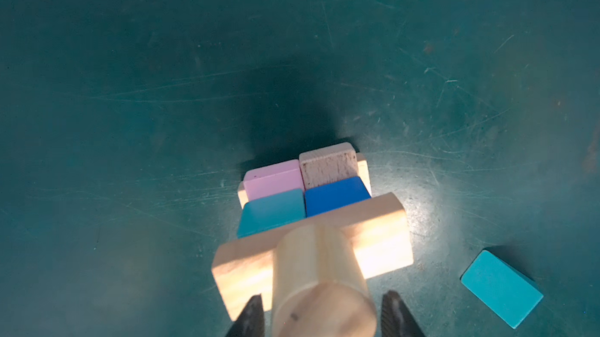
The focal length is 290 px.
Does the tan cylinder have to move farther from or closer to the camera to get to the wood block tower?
Farther
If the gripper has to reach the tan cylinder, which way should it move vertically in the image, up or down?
Up
